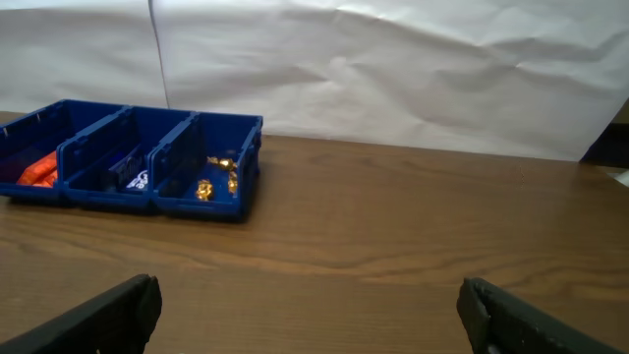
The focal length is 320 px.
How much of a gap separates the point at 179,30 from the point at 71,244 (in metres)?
0.369

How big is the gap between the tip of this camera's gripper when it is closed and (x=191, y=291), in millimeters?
239

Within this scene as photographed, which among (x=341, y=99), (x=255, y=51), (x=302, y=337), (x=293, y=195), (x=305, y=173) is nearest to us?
(x=302, y=337)

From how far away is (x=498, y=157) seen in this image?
2.016ft

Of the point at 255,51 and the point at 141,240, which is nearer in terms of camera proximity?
the point at 141,240

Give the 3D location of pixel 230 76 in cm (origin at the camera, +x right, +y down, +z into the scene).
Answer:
(-14.4, -18.2, 56.3)

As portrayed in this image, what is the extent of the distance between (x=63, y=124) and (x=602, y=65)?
847mm

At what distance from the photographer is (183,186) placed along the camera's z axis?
0.419 m

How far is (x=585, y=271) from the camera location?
0.362 m

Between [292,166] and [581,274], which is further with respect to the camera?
[292,166]

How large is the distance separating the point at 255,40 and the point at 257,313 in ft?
1.407

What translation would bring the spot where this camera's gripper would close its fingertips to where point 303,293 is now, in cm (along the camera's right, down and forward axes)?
(-0.9, 7.7, 20.5)

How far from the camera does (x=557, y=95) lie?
55.5cm

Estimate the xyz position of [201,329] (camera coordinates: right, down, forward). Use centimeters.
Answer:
(-9.1, 12.4, 26.4)

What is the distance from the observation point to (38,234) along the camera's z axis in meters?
0.343

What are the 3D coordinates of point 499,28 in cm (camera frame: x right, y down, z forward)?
(29.7, -24.1, 50.6)

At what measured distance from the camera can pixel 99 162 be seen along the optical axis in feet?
1.316

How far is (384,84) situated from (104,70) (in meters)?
0.497

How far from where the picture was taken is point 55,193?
1.184 ft

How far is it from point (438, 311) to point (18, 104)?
0.801 m

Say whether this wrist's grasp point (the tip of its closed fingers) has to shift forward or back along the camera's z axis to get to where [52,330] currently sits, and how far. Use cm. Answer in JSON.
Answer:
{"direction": "back", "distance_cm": 3.9}

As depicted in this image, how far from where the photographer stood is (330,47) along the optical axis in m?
0.533

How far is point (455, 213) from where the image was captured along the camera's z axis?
44.3cm

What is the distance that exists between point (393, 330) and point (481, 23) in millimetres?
483

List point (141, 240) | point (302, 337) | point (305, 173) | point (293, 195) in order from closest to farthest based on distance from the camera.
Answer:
1. point (302, 337)
2. point (141, 240)
3. point (293, 195)
4. point (305, 173)

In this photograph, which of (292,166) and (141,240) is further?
(292,166)

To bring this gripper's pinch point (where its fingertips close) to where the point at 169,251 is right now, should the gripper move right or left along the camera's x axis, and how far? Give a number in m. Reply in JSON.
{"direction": "left", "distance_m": 0.151}
